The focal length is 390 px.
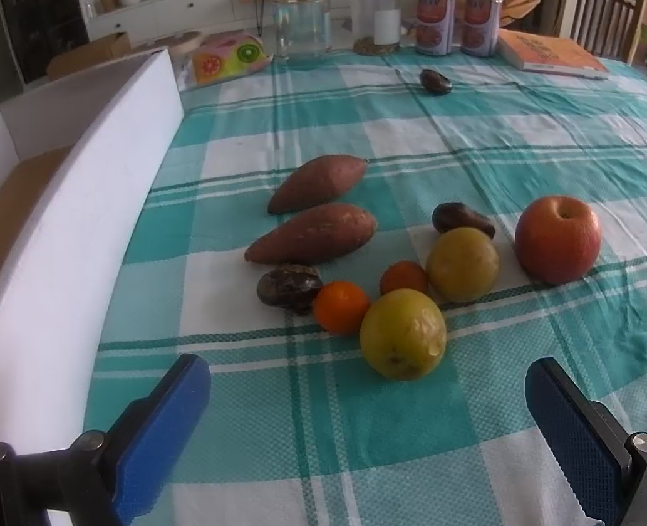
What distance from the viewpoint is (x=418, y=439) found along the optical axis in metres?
0.20

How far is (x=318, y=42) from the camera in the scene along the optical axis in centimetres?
54.4

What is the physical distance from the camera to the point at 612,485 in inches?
2.11

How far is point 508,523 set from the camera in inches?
6.17

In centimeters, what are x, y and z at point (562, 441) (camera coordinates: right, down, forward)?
(6.1, 4.8, 7.9)

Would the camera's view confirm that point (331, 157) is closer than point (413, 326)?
No

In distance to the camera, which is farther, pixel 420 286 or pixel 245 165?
pixel 245 165

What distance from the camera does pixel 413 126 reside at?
40.7 cm

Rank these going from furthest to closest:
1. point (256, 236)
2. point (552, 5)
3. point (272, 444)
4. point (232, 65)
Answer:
point (552, 5) > point (232, 65) > point (256, 236) > point (272, 444)

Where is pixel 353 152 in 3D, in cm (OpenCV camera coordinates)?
(2.9, -11.2, 38.0)

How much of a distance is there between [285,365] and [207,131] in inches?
12.42

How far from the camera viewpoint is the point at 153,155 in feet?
1.21

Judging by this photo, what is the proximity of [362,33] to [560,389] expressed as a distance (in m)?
0.62

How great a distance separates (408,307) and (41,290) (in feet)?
0.70

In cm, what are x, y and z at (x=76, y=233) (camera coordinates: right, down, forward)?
(-17.2, -1.8, 22.7)

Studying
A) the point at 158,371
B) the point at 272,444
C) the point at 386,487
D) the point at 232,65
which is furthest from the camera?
the point at 232,65

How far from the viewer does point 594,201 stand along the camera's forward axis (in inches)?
12.30

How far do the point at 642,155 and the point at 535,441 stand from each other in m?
0.42

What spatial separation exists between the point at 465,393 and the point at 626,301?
16.2cm

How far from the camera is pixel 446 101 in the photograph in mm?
450

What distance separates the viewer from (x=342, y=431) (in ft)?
0.68

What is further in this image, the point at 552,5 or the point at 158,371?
the point at 552,5

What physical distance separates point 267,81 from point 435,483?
0.53 meters
